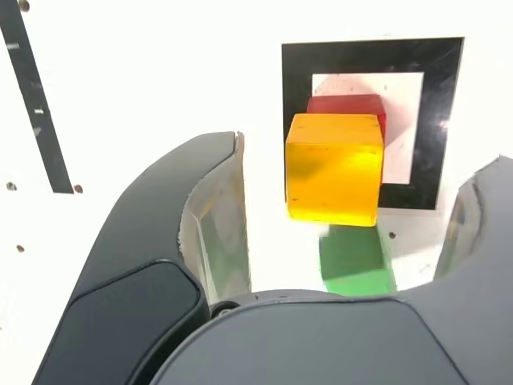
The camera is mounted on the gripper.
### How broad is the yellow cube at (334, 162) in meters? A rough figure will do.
0.04 m

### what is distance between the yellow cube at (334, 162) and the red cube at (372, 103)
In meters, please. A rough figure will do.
0.07 m

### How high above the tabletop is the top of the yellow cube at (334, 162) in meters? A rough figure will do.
0.08 m

